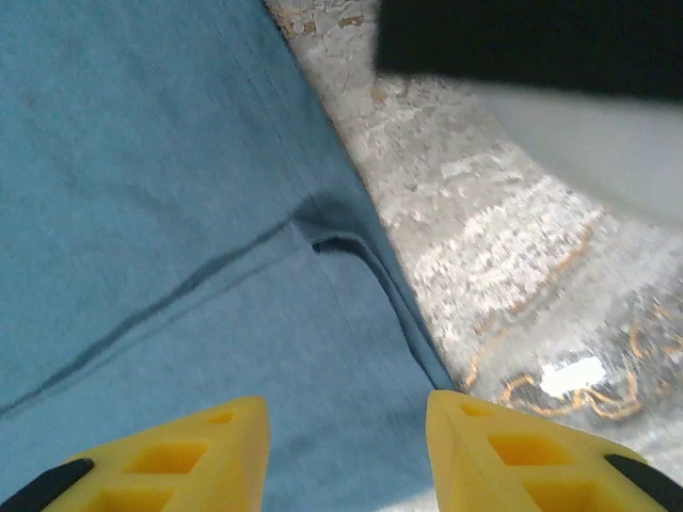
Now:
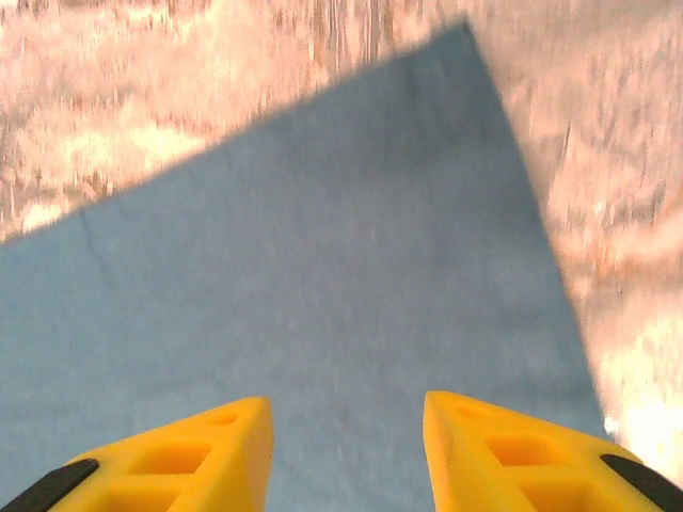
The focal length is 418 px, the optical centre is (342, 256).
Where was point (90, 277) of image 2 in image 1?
out of view
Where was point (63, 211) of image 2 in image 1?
out of view
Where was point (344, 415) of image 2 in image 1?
out of view
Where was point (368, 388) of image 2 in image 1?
out of view
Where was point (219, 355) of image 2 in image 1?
out of view
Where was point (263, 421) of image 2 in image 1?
on the gripper
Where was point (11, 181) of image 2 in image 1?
out of view
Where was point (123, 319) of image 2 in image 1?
out of view
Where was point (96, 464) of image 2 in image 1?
on the gripper
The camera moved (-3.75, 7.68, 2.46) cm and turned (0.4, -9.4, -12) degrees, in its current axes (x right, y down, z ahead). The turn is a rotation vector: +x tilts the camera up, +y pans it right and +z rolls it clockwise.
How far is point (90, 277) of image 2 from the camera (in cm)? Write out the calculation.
Match in image 1: out of view, so can't triangulate
Depth by eye ≈ 21.4 cm
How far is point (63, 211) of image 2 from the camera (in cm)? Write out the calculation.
Match in image 1: out of view, so can't triangulate
Depth by eye ≈ 21.2 cm
